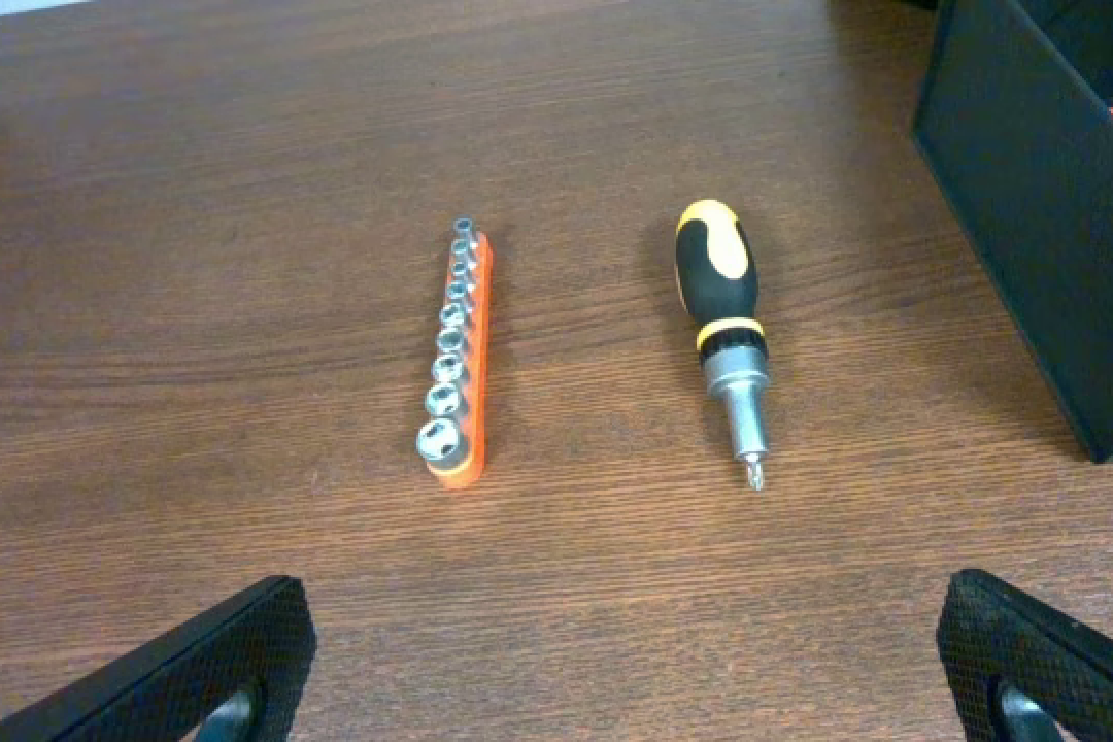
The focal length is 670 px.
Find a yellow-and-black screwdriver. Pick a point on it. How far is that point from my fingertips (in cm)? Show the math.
Where the fingertips would meet: pixel (622, 609), depth ≈ 9.5 cm
Yellow-and-black screwdriver: pixel (714, 256), depth ≈ 24.8 cm
Ahead = object depth - fingertip depth = 24.8 - 9.5 = 15.3 cm
Right of the fingertips ≈ 3.2 cm
Down from the fingertips ≈ -7.7 cm
Straight-line distance = √(ahead² + right² + down²) = √(15.3² + 3.2² + (-7.7)²) = 17.4 cm
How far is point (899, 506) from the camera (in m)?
0.217
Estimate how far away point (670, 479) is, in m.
0.232
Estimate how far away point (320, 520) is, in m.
0.240
